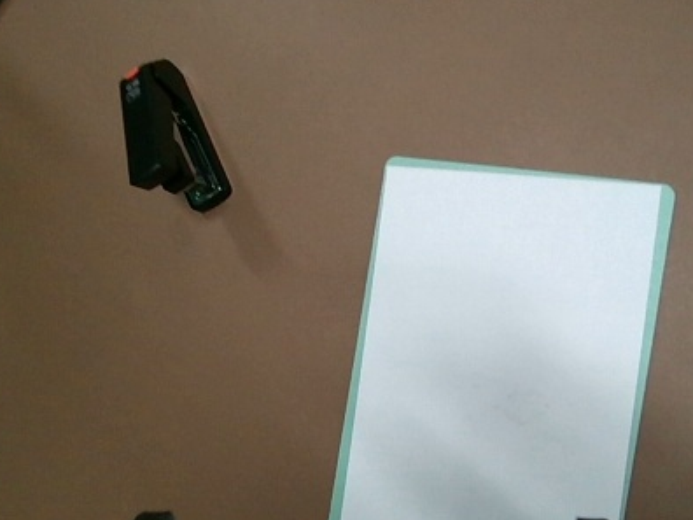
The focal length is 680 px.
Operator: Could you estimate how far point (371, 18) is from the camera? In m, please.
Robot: It's about 0.567m away.
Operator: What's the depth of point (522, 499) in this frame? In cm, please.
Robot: It's about 47.9cm away.
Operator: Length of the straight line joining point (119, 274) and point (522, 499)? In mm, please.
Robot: Just about 407mm.
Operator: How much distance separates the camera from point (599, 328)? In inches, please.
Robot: Its depth is about 18.5in.
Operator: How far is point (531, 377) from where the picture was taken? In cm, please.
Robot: Its depth is about 48.6cm.
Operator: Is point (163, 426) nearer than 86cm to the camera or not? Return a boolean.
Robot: True
